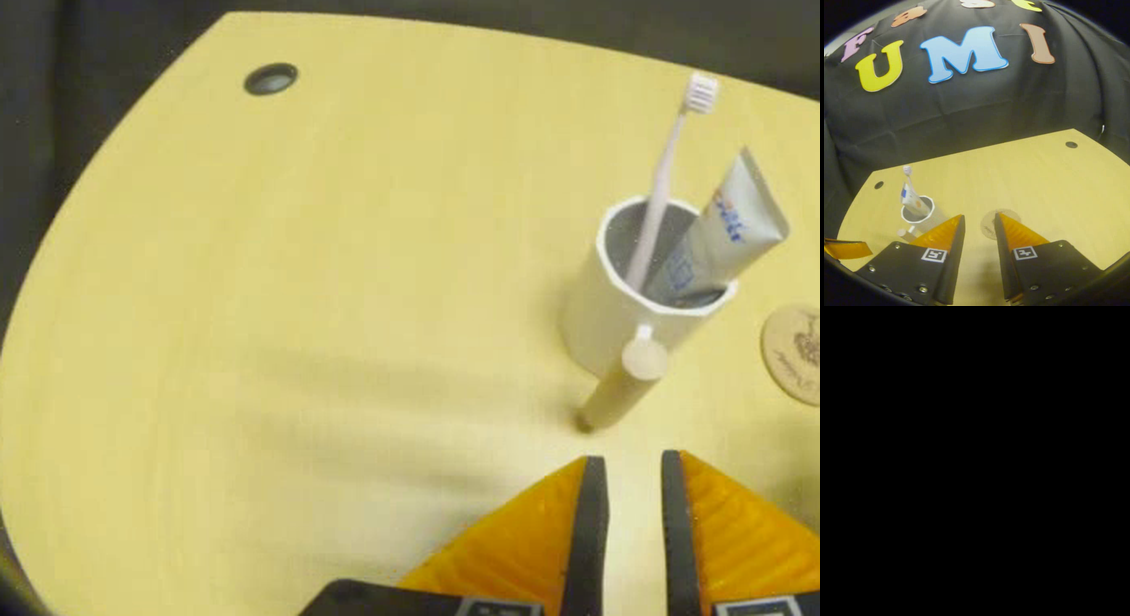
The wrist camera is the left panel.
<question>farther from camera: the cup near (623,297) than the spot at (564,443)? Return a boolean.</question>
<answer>false</answer>
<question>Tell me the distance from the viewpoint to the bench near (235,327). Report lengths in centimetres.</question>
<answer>31.7 cm</answer>
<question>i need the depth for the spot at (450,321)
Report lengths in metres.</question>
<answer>0.312 m</answer>
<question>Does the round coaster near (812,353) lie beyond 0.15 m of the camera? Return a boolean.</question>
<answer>true</answer>
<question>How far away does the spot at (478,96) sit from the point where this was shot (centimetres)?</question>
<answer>44.0 cm</answer>
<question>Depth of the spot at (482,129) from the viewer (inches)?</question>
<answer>16.1 in</answer>
